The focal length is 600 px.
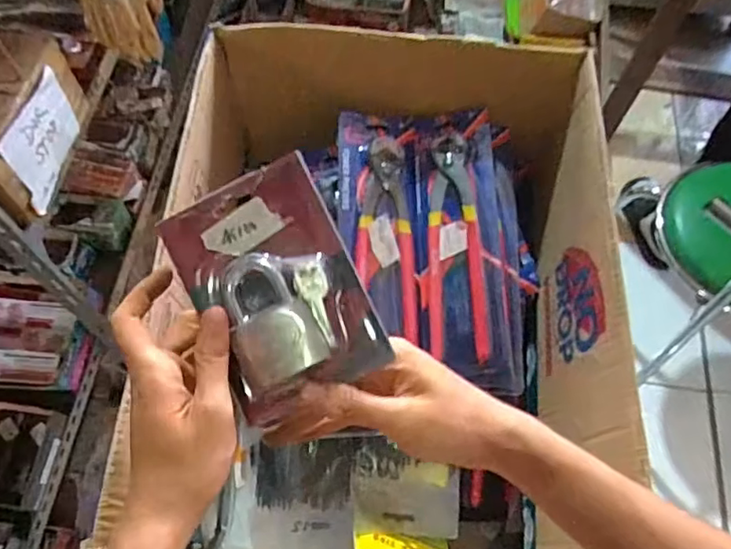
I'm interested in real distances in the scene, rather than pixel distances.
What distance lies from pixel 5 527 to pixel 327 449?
55.5cm

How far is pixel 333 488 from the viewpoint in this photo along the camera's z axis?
0.505 meters

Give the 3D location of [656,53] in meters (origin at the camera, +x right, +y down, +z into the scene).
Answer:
(0.641, -0.487, 1.311)

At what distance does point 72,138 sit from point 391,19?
56.83 inches

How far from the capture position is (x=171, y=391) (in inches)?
12.61

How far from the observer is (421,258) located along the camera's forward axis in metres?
0.546

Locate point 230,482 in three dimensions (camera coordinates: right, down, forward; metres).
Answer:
(-0.132, 0.204, 0.583)

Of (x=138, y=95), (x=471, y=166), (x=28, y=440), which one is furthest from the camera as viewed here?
(x=138, y=95)

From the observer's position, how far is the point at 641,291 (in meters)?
1.624

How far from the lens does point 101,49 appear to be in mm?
862

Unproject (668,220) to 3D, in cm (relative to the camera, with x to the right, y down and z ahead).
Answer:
(62.2, -11.1, 122.3)

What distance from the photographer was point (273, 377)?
13.63 inches

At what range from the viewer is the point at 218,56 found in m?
0.547

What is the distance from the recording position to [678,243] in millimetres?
1189

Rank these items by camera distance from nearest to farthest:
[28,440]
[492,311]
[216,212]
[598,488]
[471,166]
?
[598,488] → [216,212] → [492,311] → [471,166] → [28,440]

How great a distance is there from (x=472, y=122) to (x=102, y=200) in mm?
672

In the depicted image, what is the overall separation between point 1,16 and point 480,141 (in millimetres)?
750

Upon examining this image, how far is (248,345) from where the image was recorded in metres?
0.348

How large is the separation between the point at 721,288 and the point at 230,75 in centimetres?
95.9

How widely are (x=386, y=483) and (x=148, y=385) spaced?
263 mm

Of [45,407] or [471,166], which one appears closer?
[471,166]

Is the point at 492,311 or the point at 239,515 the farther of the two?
the point at 239,515
